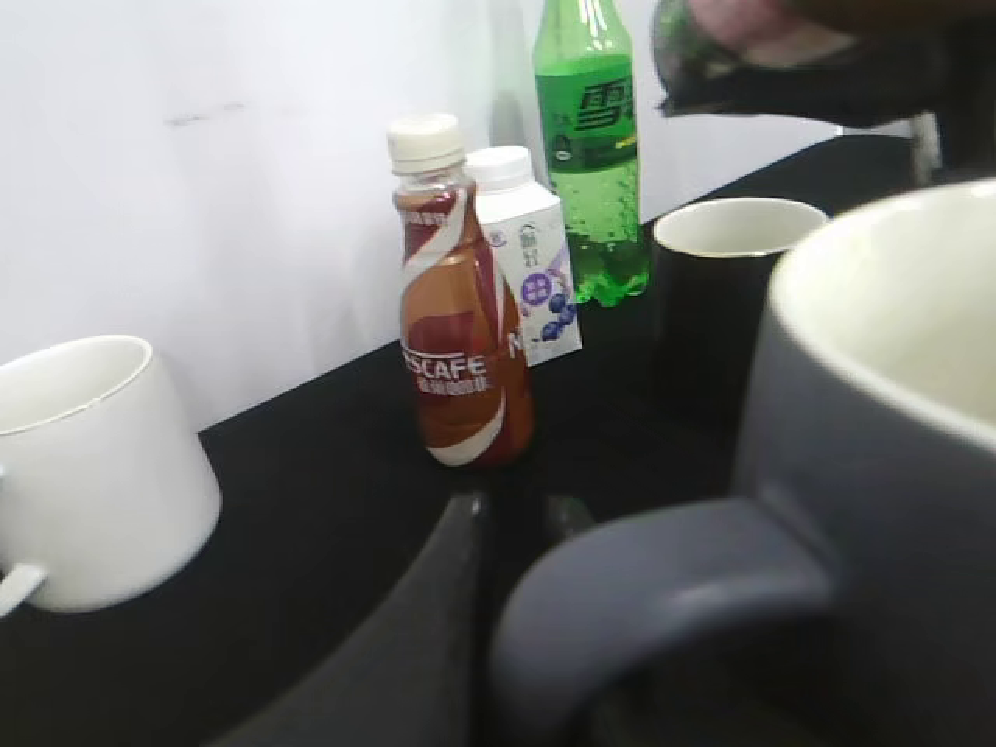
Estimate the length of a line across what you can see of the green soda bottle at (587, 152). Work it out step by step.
True size ≈ 5.4 cm
Edges: (546, 156), (635, 148)
Size in pixels = √((635 - 546)² + (156 - 148)²) = 89 px
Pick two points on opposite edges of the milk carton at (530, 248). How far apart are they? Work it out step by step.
True size ≈ 12.3 cm
Edges: (502, 146), (561, 354)
Size in pixels = √((561 - 502)² + (354 - 146)²) = 216 px
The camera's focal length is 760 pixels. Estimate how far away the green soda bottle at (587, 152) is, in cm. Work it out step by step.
Depth = focal length · true size / size in pixels = 760 · 5.4 / 89 = 46.1 cm
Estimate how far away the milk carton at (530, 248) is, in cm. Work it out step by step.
Depth = focal length · true size / size in pixels = 760 · 12.3 / 216 = 43.3 cm
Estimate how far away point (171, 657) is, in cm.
28.8
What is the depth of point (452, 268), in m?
0.33
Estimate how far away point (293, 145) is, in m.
0.43
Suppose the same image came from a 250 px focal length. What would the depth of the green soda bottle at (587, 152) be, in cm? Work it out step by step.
Depth = focal length · true size / size in pixels = 250 · 5.4 / 89 = 15.2 cm
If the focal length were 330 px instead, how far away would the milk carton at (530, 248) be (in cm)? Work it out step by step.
Depth = focal length · true size / size in pixels = 330 · 12.3 / 216 = 18.8 cm
